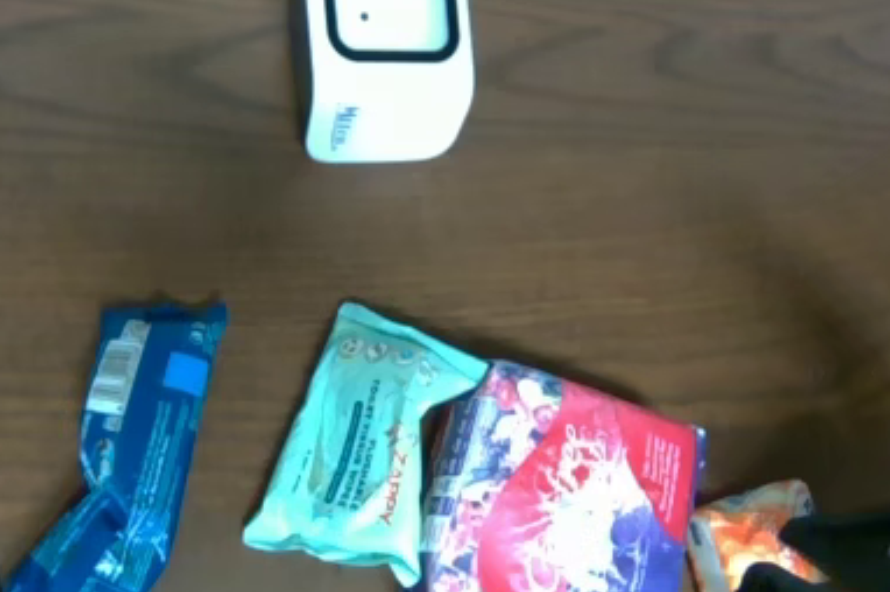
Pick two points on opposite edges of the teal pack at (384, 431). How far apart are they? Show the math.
Physical size ≈ 11.8 cm
Edge pixels: (329, 560), (426, 335)
Size in the image = √((426 - 329)² + (560 - 335)²) = 245 px
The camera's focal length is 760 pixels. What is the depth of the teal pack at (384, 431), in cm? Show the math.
Depth = focal length × physical size / size in the image = 760 × 11.8 / 245 = 36.6 cm
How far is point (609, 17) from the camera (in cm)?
52.5
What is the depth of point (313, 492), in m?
0.343
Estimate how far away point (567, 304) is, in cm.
43.9
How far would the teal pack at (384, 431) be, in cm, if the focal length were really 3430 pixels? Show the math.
Depth = focal length × physical size / size in the image = 3430 × 11.8 / 245 = 165.2 cm
